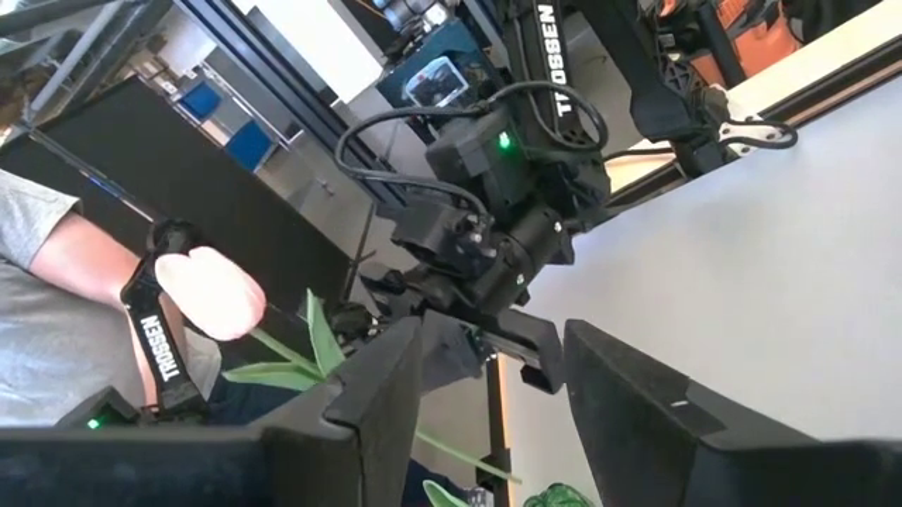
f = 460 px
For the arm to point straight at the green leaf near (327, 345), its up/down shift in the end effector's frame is 75 mm down.
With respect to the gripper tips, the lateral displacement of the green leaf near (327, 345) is 78 mm left.
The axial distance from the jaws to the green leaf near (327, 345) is 116 mm.
